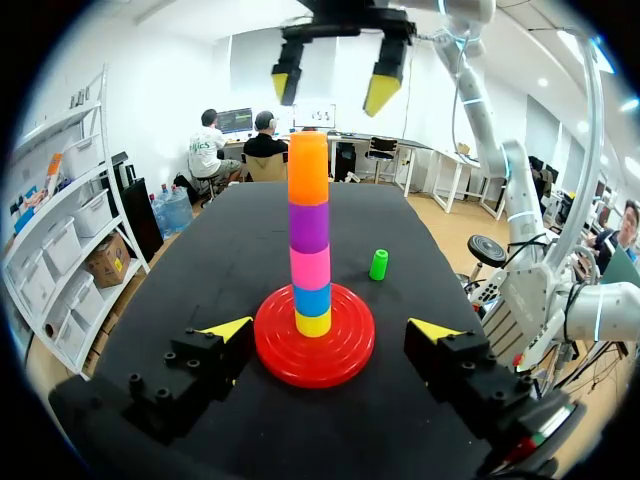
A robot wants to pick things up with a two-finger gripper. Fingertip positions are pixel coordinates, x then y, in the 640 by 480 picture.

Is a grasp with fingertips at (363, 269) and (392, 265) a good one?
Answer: Yes

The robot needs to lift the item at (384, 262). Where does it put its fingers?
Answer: [[365, 264], [390, 270]]

